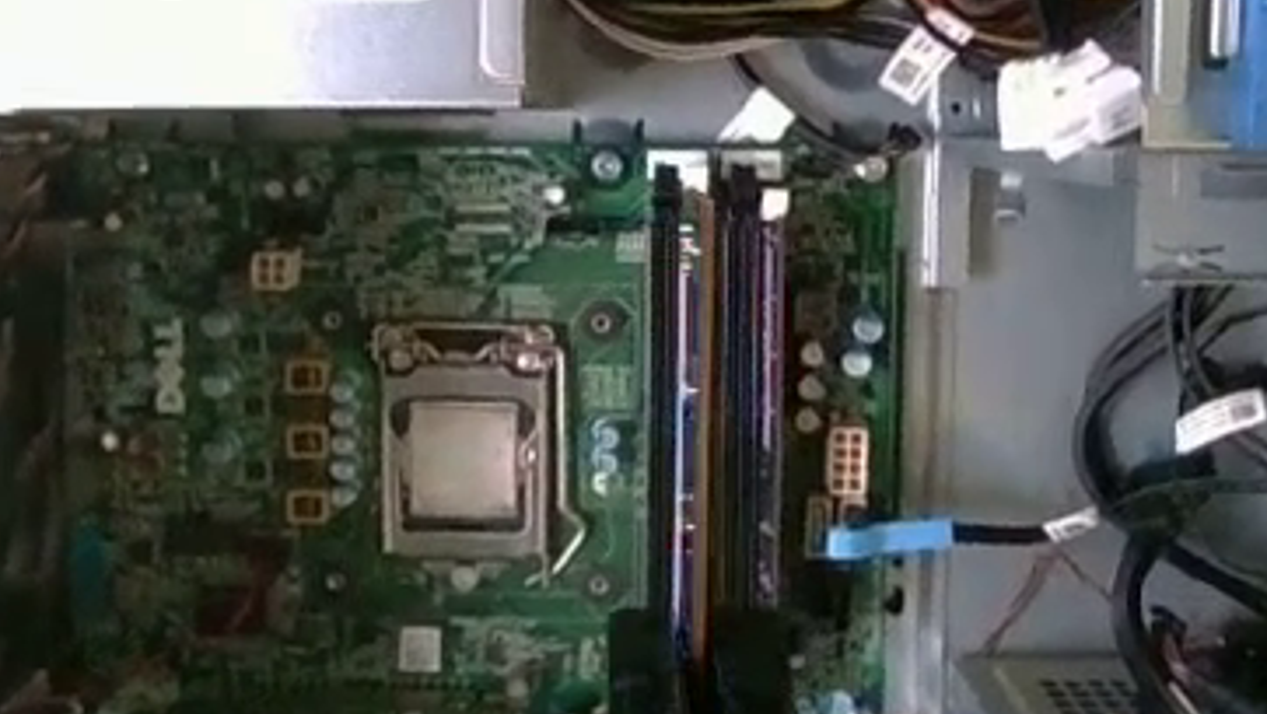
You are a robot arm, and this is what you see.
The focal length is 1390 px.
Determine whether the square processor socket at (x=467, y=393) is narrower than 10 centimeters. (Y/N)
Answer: Y
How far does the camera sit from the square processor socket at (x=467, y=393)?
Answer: approx. 38.2 centimeters
